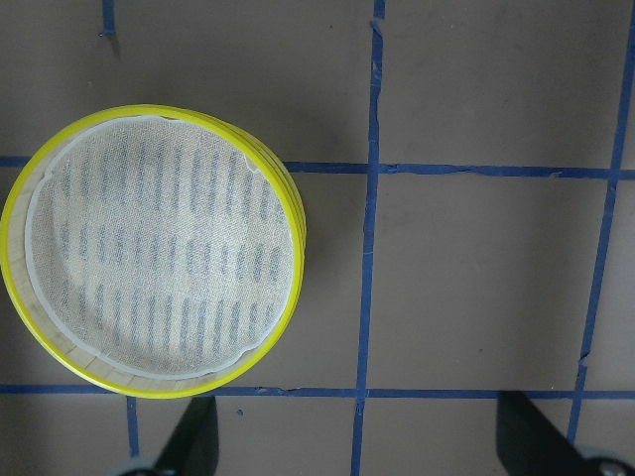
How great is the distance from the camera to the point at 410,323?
1.561 ft

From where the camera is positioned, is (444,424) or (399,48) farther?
(444,424)

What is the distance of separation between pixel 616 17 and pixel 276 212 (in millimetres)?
361

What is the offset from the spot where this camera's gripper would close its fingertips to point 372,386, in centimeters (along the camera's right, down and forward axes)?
(4.2, 10.2, 33.0)

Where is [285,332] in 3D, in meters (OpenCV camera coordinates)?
(-0.040, 0.102, 0.476)

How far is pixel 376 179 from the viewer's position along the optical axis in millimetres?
444

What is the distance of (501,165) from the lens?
44.4cm

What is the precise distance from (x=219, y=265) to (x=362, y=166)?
0.546ft

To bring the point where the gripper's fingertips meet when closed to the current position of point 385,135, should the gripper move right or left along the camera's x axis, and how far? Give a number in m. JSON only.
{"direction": "right", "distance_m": 0.048}

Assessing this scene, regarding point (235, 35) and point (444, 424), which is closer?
point (235, 35)

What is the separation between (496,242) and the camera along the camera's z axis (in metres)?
0.46

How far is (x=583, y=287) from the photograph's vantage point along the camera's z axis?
472 millimetres

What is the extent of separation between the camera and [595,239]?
46.1cm

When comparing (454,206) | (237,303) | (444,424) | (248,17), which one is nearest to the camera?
(237,303)

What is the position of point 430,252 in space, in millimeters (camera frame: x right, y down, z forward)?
(107, 18, 461)

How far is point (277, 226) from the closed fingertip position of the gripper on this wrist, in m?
0.22

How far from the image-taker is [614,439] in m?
0.51

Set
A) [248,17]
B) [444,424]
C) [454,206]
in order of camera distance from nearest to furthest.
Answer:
[248,17]
[454,206]
[444,424]

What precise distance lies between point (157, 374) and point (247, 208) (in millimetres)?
156

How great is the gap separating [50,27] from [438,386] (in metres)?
0.51

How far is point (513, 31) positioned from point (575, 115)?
0.328 ft

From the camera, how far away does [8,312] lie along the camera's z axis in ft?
1.52

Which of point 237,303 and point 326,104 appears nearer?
point 237,303

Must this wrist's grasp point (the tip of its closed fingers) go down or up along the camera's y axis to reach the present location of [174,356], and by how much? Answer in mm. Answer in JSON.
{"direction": "down", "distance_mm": 42}

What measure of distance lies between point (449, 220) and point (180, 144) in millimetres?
263

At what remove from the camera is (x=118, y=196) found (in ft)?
1.17

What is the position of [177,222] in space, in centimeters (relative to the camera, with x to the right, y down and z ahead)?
(-11.7, -1.0, 36.7)
